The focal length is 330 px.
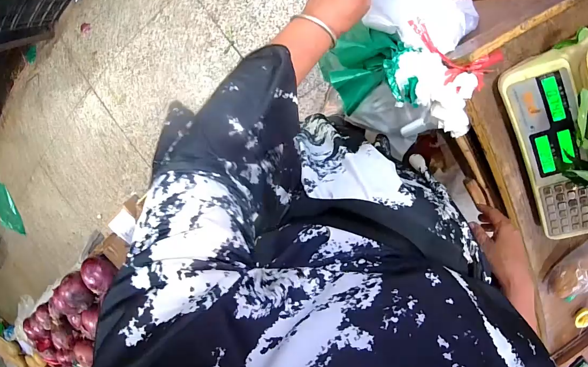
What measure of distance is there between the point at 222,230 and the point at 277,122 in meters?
0.126

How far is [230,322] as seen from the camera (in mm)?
172

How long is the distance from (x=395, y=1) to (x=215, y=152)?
320 mm

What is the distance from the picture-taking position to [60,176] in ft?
4.561

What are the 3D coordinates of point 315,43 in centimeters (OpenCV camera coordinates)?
(2.0, -14.5, 32.2)

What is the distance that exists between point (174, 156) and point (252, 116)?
0.246ft

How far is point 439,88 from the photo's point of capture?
15.01 inches

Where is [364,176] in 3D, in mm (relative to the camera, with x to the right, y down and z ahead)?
(85, -8, 390)

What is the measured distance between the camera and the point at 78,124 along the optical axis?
4.120 ft

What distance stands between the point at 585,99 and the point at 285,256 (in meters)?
0.378

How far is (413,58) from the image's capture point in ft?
1.263

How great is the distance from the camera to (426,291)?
203mm

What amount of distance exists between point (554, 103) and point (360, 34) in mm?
341

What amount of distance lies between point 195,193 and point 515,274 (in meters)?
0.405

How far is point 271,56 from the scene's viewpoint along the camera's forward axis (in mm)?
301

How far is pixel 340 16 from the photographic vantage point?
0.323m

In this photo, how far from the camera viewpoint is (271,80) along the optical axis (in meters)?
0.290

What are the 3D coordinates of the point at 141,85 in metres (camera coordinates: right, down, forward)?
(-0.609, -0.370, 1.161)
